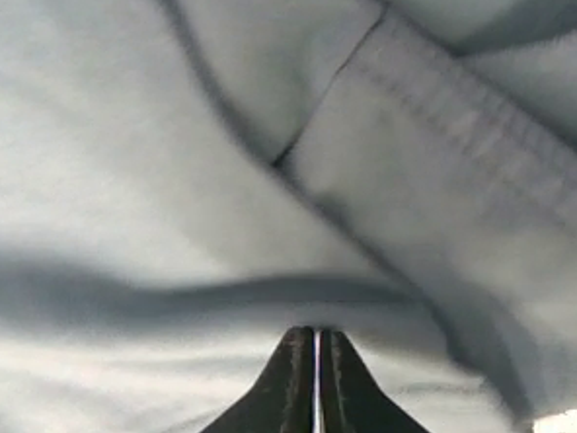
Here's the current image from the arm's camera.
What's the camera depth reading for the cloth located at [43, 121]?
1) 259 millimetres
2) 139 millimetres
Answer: 2
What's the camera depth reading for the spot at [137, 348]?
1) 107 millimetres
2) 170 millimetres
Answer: 2
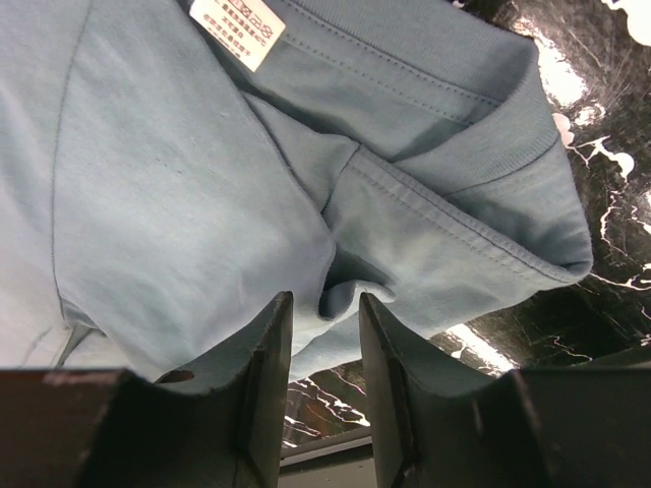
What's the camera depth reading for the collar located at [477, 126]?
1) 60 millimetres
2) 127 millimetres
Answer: 2
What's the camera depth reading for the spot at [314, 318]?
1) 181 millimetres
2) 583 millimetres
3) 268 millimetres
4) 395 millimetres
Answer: 1
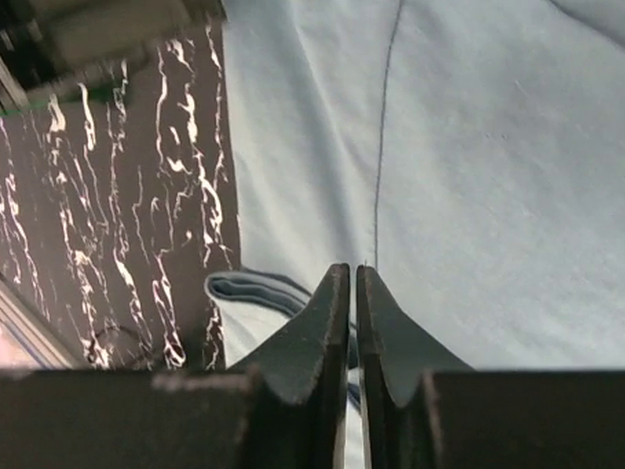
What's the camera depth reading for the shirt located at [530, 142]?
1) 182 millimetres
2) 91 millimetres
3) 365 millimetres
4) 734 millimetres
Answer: 1
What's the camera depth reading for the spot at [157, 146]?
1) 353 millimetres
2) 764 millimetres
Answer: 1
